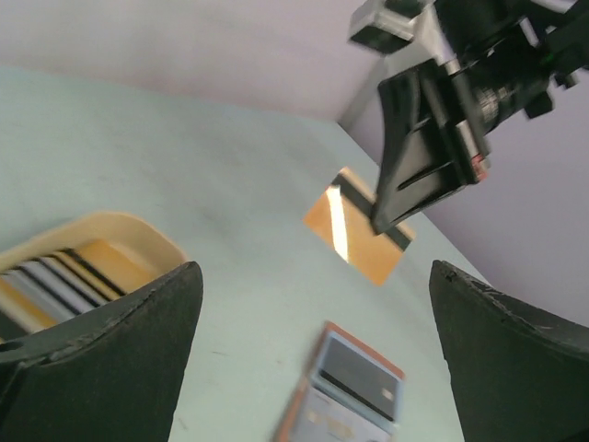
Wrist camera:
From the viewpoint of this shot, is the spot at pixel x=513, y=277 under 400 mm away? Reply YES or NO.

NO.

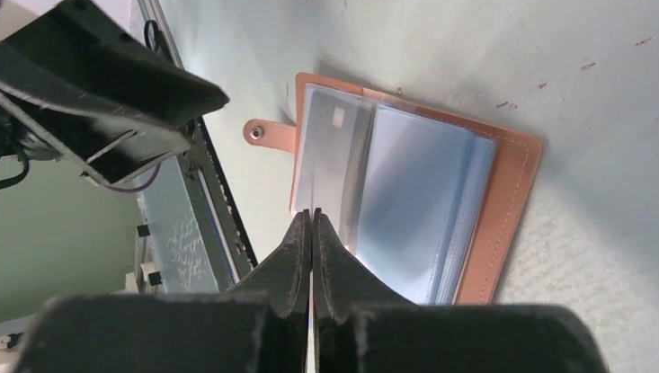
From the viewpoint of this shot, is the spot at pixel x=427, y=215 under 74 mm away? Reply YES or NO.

NO.

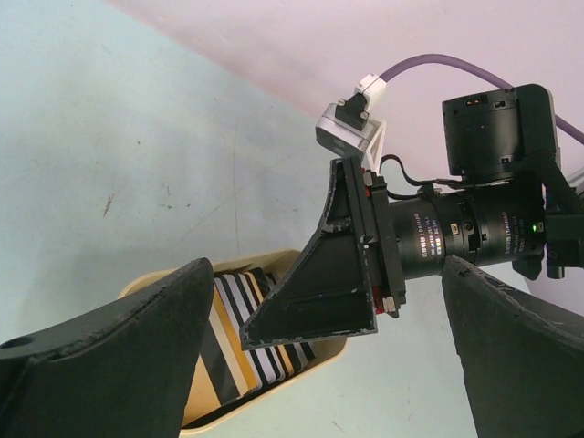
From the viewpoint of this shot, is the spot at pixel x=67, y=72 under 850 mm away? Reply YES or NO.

YES.

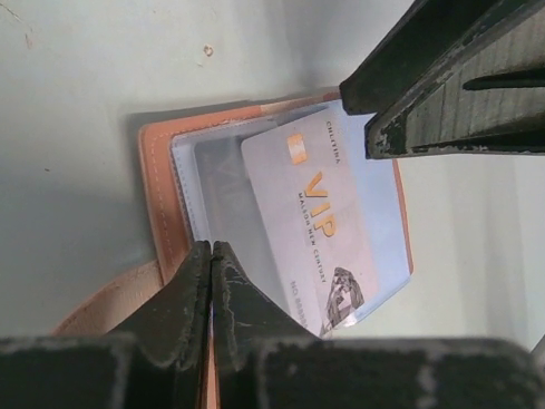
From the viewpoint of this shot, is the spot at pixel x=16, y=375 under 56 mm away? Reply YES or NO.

YES.

